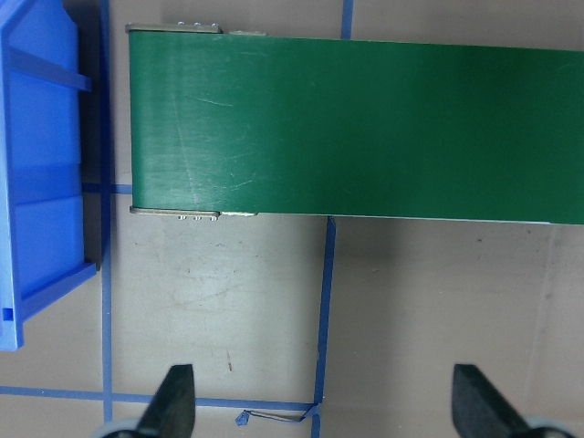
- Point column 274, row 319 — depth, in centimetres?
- It's 46.7 cm away.
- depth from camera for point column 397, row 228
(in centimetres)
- I'd say 45.2 cm.
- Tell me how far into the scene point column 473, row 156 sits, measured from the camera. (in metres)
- Point column 473, row 156 sits about 0.373 m away.
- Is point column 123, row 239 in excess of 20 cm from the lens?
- Yes.
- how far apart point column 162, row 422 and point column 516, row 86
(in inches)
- Just about 14.9 in.
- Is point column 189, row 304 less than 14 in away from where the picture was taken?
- No.
